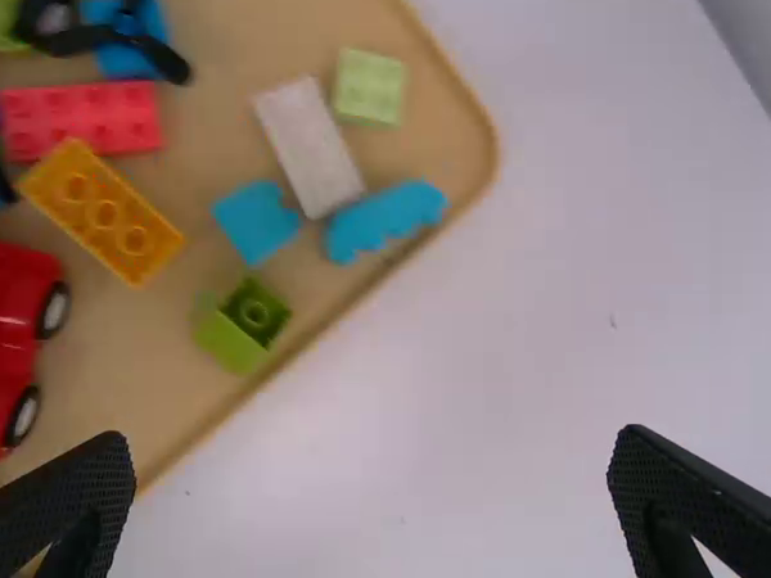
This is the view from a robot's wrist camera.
(1) Output the position of the car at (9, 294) relative to the camera: x, y, z in centimetres, axes x forward, y right, z down.
Solution: (20.6, -15.0, 0.8)
